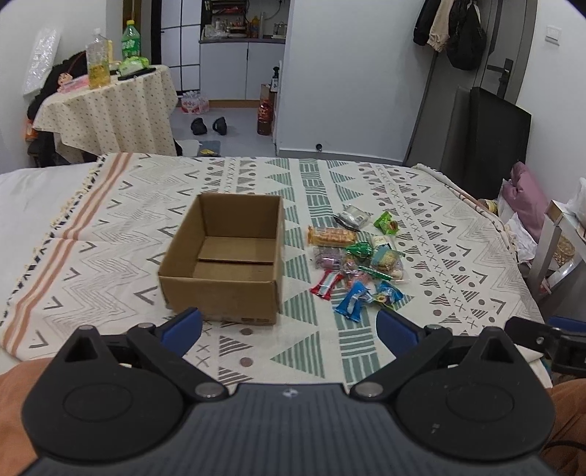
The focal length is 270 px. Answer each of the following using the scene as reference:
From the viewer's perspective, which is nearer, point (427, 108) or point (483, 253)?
point (483, 253)

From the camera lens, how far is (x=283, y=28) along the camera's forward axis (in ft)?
7.703

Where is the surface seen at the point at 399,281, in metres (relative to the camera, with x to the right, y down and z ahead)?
(0.206, 0.070, 0.477)

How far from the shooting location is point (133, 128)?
0.829 metres

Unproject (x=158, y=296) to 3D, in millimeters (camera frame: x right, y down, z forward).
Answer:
(-215, 86, 407)

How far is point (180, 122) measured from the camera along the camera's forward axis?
222.5 cm

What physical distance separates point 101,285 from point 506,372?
0.536 m

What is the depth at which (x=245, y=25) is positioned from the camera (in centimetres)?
225.8

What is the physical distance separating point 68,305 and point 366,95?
1.807 meters

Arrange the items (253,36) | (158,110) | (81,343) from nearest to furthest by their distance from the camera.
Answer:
1. (81,343)
2. (158,110)
3. (253,36)

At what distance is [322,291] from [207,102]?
262.9cm

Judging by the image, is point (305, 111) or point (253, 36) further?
point (253, 36)

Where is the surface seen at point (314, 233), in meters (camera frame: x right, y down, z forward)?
(0.049, -0.020, 0.533)

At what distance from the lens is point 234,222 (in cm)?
50.0

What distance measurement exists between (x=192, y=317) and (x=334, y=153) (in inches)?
72.41

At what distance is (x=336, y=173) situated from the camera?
76.2 centimetres

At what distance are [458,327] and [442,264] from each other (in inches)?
6.89

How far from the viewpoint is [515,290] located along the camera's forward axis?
0.447 meters

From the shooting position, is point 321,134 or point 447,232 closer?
point 447,232

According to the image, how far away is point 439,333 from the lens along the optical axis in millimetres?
85

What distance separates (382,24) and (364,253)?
1.555 m

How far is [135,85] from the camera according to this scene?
2.357ft

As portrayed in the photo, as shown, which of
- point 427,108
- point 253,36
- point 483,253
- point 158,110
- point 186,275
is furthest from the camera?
point 253,36
